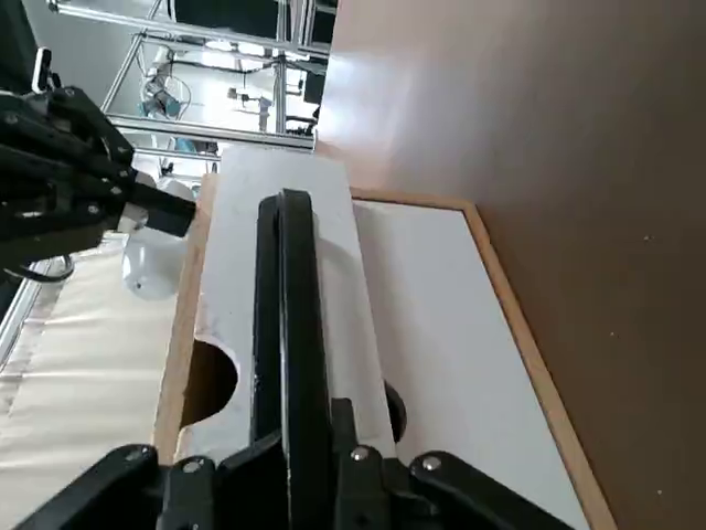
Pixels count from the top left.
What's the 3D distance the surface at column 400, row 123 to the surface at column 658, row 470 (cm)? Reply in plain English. Going straight from the surface at column 400, row 123 to the surface at column 658, row 470 covers 46.4cm.
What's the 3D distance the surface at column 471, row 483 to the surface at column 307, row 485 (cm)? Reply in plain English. Going straight from the surface at column 471, row 483 to the surface at column 307, row 485 covers 4.5cm.
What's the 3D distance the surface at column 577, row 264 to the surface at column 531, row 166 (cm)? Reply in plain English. Going straight from the surface at column 577, row 264 to the surface at column 531, row 166 covers 7.9cm.
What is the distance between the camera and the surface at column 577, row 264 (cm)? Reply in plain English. Seen from the camera, the surface at column 577, row 264 lies at a depth of 23.5cm.
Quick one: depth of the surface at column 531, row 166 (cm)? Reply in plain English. The camera is separated from the surface at column 531, row 166 by 28.0cm.
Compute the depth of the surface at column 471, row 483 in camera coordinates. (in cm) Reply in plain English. The surface at column 471, row 483 is at a depth of 9.7cm.
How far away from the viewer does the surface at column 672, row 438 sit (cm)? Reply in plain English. The camera depth at the surface at column 672, row 438 is 17.6cm.
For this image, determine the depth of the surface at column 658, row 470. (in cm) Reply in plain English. In this image, the depth of the surface at column 658, row 470 is roughly 18.2cm.
